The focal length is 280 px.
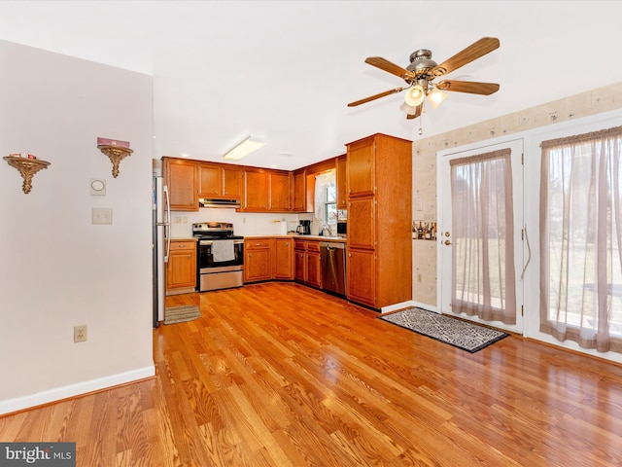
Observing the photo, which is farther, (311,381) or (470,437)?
(311,381)

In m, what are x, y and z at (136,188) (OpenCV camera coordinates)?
(-1.36, -0.35, 2.19)

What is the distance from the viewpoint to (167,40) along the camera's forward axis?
1.86 m

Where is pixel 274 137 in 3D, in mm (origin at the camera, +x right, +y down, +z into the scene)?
(-496, -1302, 3824)

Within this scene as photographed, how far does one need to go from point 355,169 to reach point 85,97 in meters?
3.07

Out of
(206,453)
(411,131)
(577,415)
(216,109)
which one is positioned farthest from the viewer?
(411,131)

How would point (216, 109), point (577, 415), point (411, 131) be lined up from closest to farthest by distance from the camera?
point (577, 415) → point (216, 109) → point (411, 131)

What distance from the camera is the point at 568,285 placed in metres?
2.67

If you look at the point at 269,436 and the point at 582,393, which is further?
the point at 582,393

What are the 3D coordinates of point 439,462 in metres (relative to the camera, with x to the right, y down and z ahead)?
(0.64, 1.15, 1.41)

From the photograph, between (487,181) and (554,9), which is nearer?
(554,9)

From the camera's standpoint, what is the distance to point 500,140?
3.13 m

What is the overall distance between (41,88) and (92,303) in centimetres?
151

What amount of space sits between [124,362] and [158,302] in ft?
4.06

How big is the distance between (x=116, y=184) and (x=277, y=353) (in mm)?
1938

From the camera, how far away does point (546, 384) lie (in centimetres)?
210

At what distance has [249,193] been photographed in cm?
570

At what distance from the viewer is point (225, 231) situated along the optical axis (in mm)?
5641

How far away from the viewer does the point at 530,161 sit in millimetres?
2920

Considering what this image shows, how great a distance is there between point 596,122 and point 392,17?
226 centimetres

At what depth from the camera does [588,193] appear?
254 cm

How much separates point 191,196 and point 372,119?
3.47 m

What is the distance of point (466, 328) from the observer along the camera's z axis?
3.22 m
